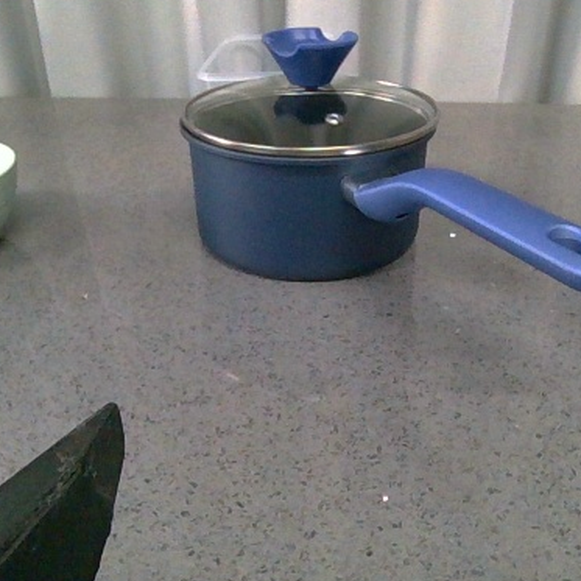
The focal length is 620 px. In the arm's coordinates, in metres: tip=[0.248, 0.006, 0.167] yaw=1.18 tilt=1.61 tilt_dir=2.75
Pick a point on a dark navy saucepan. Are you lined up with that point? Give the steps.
Dark navy saucepan: pixel (306, 183)
Where the gripper would land if it went straight down: below the image
Gap right in the image ≈ -0.014 m
Gap up in the image ≈ 0.262 m
Image right, in the arm's axes = (cos(yaw), sin(yaw)) = (cos(1.18), sin(1.18)) = (0.381, 0.925)
Image up, in the arm's axes = (-sin(yaw), cos(yaw)) = (-0.925, 0.381)
Move = gap right · image right + gap up · image up = -0.014 · (0.381, 0.925) + 0.262 · (-0.925, 0.381) = (-0.248, 0.087) m
Goal = tip + move = (0.248, 0.006) + (-0.248, 0.087) = (0.000, 0.093) m
Length of the move = √((-0.248)² + 0.087²) = 0.263 m
Lined up (within 0.02 m)? 0.263 ≥ 0.02, so no
